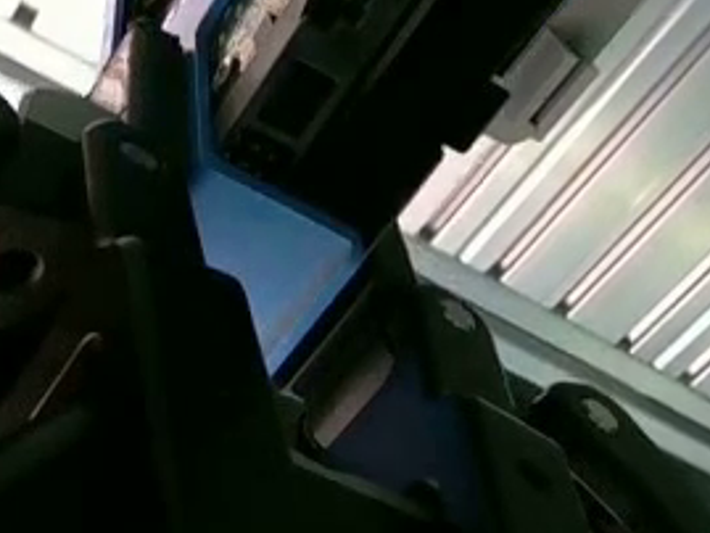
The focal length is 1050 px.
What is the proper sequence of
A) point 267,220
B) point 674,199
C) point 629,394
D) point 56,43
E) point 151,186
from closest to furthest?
point 151,186
point 267,220
point 56,43
point 674,199
point 629,394

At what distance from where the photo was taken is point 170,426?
0.081m

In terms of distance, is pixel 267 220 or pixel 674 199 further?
pixel 674 199

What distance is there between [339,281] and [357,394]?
0.018 m

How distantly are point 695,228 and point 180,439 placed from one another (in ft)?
1.450

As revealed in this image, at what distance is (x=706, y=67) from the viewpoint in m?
0.447

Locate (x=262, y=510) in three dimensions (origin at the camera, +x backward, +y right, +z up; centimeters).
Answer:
(-8.0, -0.7, -1.8)

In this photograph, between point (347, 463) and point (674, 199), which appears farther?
point (674, 199)

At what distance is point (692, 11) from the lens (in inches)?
17.02

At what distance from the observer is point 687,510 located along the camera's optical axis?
12.5 cm

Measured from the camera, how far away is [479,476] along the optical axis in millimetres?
101

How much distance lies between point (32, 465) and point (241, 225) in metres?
0.064

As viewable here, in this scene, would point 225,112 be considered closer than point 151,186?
No

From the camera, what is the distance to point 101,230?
0.102m

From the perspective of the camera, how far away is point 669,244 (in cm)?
49.4

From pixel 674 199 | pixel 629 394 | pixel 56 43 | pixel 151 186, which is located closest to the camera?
pixel 151 186

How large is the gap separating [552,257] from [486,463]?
0.395m

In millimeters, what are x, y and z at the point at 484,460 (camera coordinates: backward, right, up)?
(-103, 12, -18)

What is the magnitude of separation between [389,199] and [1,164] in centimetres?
5.4

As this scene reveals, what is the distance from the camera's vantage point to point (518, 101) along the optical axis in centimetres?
41.4

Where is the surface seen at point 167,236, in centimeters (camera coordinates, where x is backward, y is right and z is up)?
(-10.5, -1.9, 0.3)

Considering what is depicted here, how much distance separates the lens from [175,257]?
10.2 cm

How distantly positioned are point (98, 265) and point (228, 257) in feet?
0.136
